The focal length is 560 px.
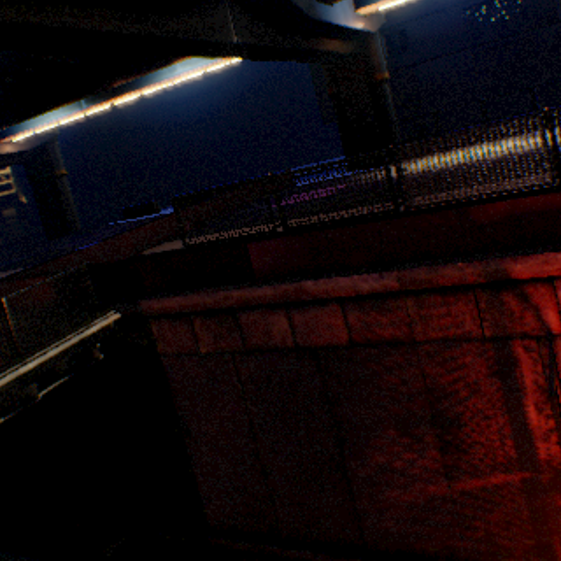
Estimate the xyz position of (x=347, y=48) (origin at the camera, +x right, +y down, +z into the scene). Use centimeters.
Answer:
(345, -1213, 2835)

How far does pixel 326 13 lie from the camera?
70.6 feet

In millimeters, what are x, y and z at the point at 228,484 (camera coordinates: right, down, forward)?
(-1299, 4765, 13915)

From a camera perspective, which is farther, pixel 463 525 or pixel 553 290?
pixel 463 525

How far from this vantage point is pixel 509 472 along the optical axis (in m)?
11.0

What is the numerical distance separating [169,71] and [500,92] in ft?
74.1

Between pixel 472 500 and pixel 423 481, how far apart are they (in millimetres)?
899

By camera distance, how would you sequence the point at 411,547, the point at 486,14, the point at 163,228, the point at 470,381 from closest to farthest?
the point at 470,381, the point at 411,547, the point at 163,228, the point at 486,14

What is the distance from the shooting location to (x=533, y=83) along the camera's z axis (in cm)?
3717

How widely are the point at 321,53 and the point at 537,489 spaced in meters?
20.3

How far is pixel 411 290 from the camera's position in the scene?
1049 centimetres

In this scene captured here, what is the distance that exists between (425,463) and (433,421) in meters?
0.95

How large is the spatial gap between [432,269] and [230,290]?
13.6 feet

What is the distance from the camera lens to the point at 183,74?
2957 cm

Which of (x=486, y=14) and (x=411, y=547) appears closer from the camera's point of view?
(x=411, y=547)

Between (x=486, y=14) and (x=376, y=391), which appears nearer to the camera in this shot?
(x=376, y=391)

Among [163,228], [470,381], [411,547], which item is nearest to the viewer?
[470,381]

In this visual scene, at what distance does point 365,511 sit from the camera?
494 inches

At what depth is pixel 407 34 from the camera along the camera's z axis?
128 feet

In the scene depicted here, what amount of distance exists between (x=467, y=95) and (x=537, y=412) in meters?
33.3

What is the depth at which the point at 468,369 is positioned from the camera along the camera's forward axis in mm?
10607

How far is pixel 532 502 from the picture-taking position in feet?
36.0

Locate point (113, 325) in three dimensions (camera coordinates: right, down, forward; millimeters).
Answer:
(-4099, 1042, 13506)
